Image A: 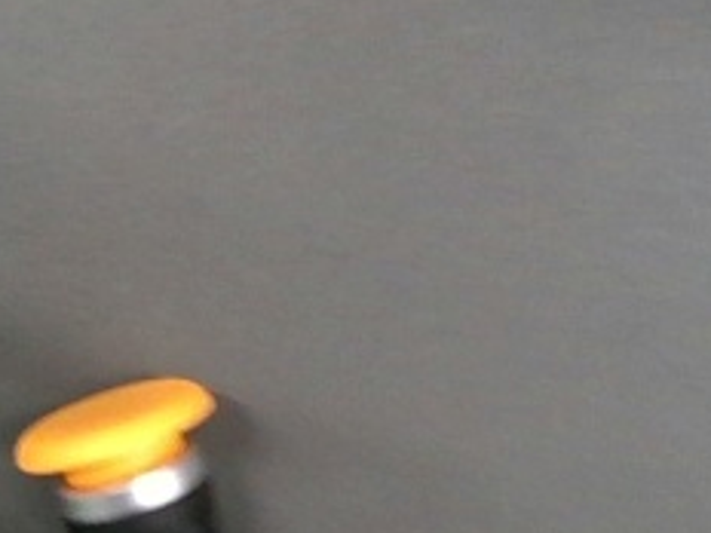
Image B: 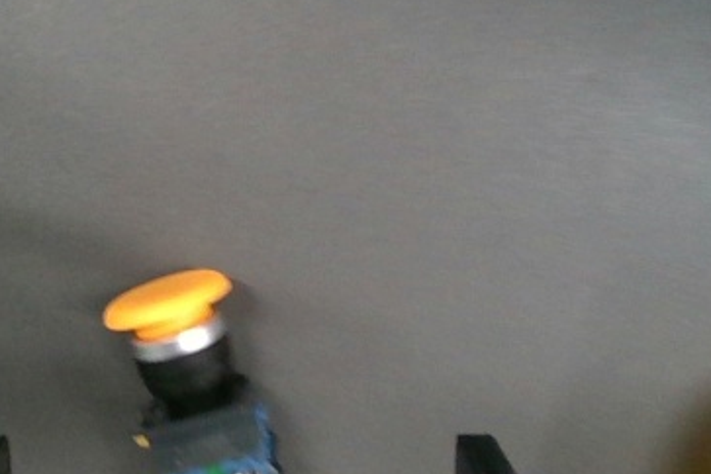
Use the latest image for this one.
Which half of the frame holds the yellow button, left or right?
Left
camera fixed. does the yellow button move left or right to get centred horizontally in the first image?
Right
